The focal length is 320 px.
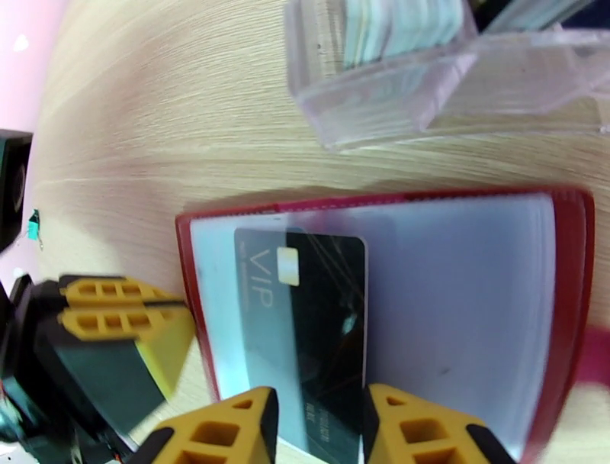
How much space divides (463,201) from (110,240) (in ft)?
0.697

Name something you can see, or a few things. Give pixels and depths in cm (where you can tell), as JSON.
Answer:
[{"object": "open red wallet", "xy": [568, 306], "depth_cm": 6.6}, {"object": "clear stand", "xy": [396, 100]}, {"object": "dark card", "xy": [316, 306], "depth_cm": 9.8}]

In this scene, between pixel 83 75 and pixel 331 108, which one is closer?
pixel 331 108

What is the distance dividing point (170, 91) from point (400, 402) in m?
0.166

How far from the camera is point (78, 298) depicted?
11.1 centimetres

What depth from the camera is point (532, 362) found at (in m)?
0.071

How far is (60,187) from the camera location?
0.822 feet

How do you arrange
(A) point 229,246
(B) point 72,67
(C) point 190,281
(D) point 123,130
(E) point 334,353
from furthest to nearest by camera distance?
(B) point 72,67 > (D) point 123,130 > (C) point 190,281 > (A) point 229,246 > (E) point 334,353

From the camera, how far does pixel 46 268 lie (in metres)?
0.334

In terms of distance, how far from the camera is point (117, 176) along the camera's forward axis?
17.3 centimetres

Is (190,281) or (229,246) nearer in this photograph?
(229,246)

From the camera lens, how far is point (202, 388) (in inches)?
6.12

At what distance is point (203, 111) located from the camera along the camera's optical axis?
127 millimetres

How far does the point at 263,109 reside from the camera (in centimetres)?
11.2

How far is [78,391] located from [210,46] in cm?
15.9

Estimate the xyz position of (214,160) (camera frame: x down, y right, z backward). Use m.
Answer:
(-0.033, -0.042, -0.127)

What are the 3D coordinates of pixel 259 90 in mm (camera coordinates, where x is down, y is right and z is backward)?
(-57, -21, -111)

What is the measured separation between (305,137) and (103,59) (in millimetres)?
219
